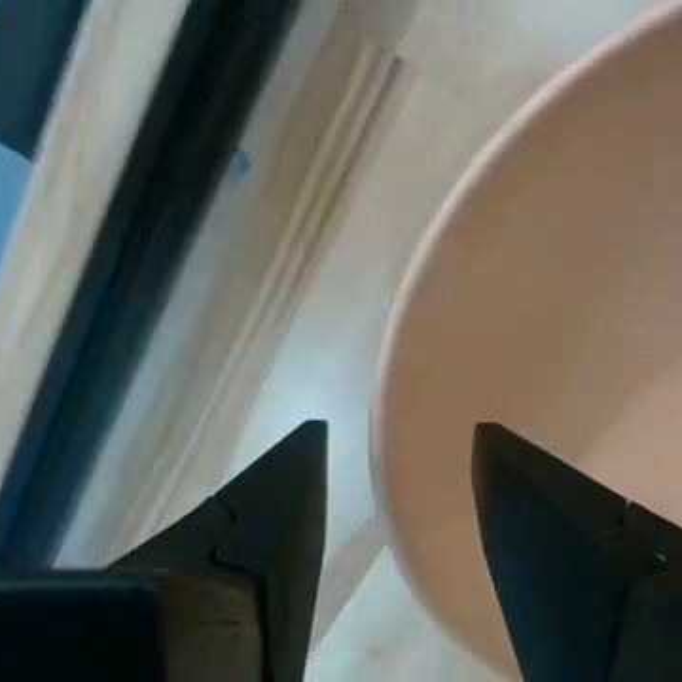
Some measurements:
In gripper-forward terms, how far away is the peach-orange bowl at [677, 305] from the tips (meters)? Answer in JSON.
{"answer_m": 0.049}

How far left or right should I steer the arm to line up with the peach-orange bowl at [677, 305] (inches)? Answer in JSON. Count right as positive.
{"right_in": 2.7}

